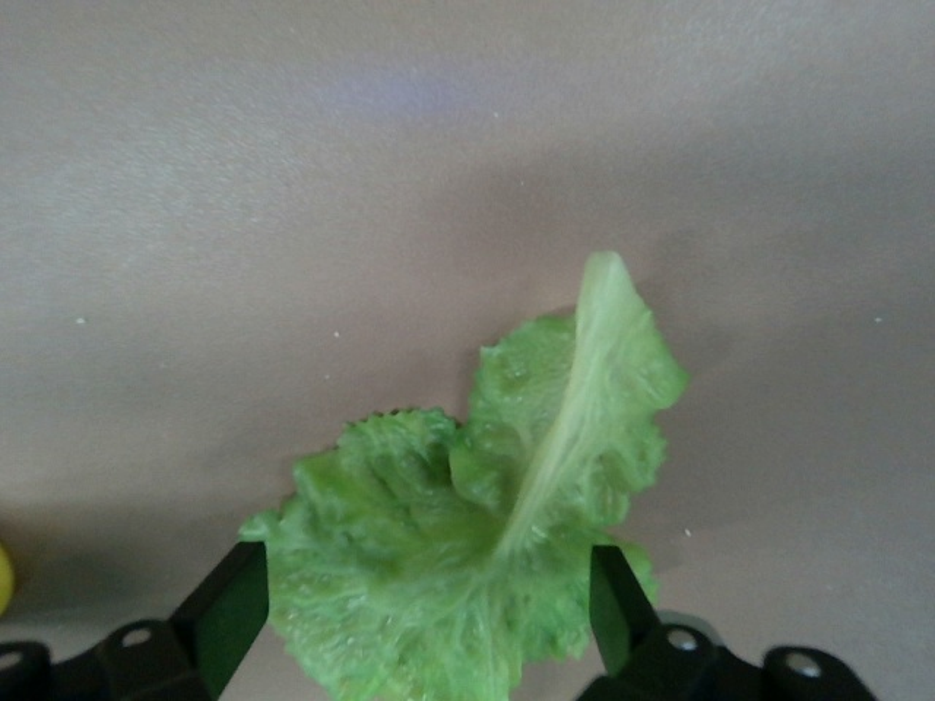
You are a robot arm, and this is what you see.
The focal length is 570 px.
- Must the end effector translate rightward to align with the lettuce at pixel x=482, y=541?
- Yes.
